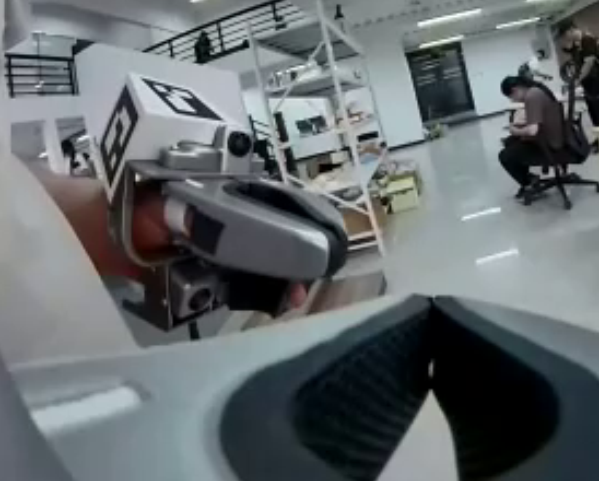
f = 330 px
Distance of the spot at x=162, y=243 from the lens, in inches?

Depth: 9 inches.

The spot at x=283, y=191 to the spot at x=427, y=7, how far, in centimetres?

Around 563 centimetres.

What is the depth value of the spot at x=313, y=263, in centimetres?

Its depth is about 17 centimetres.

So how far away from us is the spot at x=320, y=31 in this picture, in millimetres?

It's 2438 millimetres away.

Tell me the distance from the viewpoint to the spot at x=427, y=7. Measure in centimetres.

Around 409 centimetres.

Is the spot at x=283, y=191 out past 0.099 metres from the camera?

Yes

